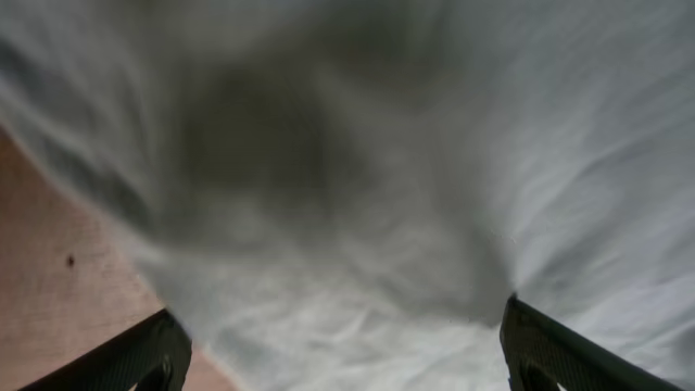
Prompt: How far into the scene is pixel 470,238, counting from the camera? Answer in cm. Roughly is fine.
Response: Roughly 8 cm.

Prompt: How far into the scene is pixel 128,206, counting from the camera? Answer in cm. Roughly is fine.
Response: Roughly 8 cm.

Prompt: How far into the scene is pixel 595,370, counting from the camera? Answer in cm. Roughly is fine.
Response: Roughly 6 cm.

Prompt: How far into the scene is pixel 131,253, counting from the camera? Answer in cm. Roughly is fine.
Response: Roughly 8 cm.

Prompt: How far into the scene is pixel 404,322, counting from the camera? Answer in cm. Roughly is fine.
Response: Roughly 10 cm.

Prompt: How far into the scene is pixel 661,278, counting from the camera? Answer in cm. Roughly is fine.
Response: Roughly 10 cm.

